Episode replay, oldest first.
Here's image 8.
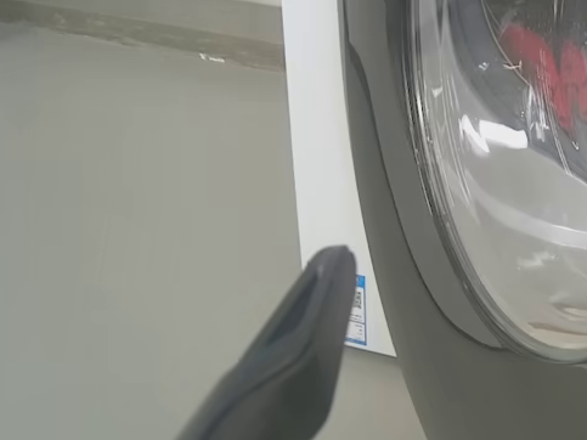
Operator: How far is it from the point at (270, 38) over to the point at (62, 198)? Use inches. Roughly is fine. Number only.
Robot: 20
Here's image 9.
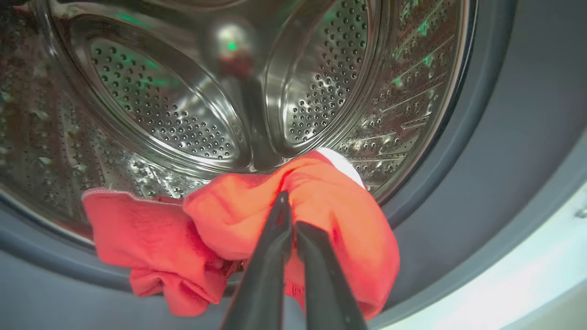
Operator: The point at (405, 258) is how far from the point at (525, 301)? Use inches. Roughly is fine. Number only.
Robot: 3
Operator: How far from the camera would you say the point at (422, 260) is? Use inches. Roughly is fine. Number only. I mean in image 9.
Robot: 7
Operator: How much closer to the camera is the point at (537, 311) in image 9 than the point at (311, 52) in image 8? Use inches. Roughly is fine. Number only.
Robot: 14
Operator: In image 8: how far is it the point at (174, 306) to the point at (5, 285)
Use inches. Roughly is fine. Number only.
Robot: 7
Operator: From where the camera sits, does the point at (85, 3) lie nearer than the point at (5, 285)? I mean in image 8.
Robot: no
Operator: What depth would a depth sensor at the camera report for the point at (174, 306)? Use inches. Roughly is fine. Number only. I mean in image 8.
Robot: 30
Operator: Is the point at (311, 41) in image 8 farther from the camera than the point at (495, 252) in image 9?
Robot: yes
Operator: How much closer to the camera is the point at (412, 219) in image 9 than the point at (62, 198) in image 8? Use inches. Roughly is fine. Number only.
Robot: 28
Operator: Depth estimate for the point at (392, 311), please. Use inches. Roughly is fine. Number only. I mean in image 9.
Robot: 7
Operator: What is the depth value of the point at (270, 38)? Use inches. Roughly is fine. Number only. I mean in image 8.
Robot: 47
